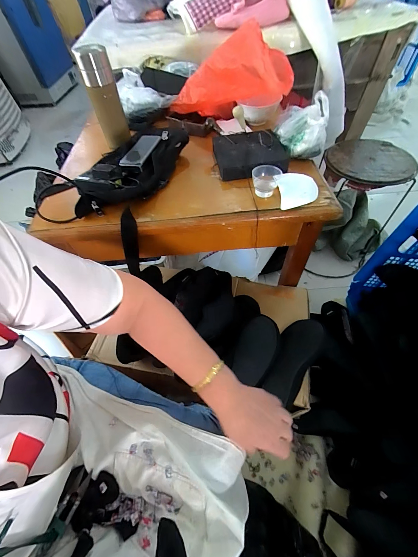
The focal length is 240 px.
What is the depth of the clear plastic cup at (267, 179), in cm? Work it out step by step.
Opposite edges: (266, 164), (266, 198)
Actual span ≈ 6.8 cm
Apparent span = 198 − 164 = 34 px
Depth = focal length × actual span / apparent span = 240 × 6.8 / 34 = 48.0 cm
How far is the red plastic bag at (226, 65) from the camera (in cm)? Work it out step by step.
Opposite edges: (171, 111), (260, 29)
Actual span ≈ 30.1 cm
Apparent span = √((260 − 171)² + (111 − 29)²) = 121 px
Depth = focal length × actual span / apparent span = 240 × 30.1 / 121 = 59.7 cm
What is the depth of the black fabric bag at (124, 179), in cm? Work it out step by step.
Opposite edges: (74, 212), (189, 136)
Actual span ≈ 30.0 cm
Apparent span = √((189 − 74)² + (212 − 136)²) = 138 px
Depth = focal length × actual span / apparent span = 240 × 30.0 / 138 = 52.2 cm
